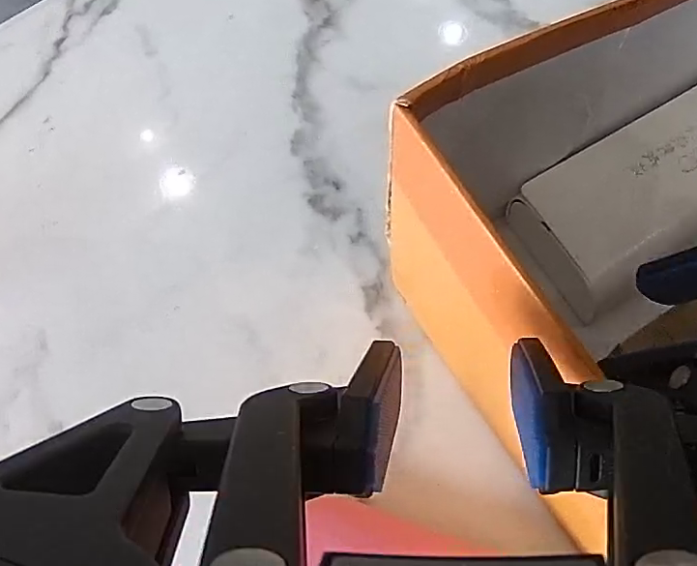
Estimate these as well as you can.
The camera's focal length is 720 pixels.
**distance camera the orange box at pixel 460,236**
0.193m

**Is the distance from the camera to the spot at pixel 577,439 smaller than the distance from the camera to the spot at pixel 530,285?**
Yes

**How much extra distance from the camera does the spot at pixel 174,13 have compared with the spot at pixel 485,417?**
0.104m

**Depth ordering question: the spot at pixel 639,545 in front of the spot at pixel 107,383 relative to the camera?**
Yes

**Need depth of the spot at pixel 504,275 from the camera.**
0.178m

